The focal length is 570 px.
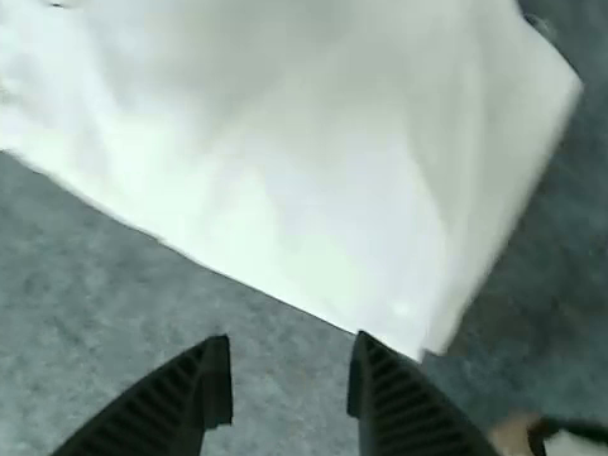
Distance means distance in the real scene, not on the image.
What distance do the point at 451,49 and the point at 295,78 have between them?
0.054m

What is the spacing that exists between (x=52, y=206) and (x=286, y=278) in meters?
0.097

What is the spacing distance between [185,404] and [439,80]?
148mm

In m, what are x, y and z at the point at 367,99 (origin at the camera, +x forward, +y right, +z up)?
(0.208, 0.022, 0.046)

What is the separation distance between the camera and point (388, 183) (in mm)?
214

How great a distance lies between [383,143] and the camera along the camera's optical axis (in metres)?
0.211

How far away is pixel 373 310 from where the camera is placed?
22.5cm

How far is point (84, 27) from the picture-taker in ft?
0.675

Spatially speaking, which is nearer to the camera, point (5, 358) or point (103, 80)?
point (103, 80)

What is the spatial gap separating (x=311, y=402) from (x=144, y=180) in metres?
0.113

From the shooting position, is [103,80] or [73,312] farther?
[73,312]

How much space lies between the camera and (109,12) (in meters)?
0.204

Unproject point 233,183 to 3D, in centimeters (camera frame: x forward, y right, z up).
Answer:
(21.7, -2.7, 1.7)

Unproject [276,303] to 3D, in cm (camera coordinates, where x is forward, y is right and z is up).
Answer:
(22.7, -1.1, -3.0)

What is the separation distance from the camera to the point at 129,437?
0.310ft

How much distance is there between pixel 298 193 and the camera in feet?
0.710

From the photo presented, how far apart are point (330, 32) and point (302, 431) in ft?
0.515

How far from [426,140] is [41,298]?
16.7 centimetres

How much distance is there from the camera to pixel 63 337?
235mm

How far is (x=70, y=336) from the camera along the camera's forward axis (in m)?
0.235
